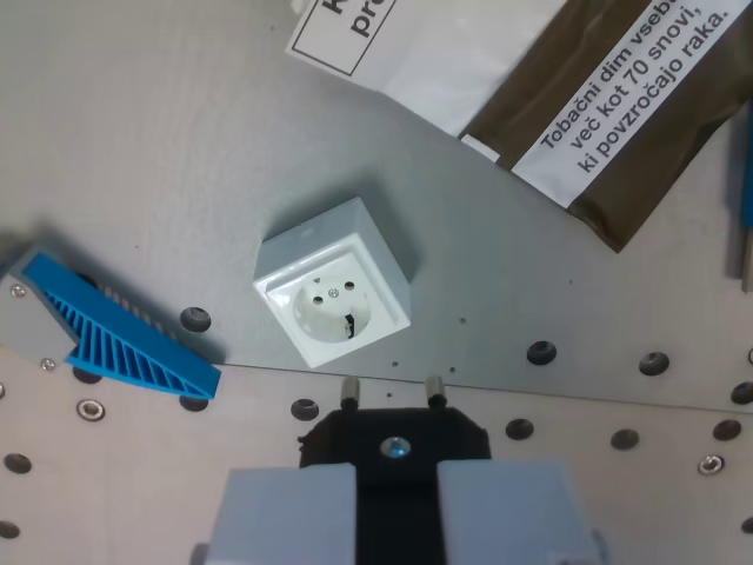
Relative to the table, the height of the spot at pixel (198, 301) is zero centimetres.
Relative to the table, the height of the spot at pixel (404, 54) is two centimetres.
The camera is thirty-six centimetres above the table.
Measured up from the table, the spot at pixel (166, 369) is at three centimetres.
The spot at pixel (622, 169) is two centimetres above the table.
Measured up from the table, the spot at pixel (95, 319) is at three centimetres.
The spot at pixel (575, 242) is zero centimetres above the table.
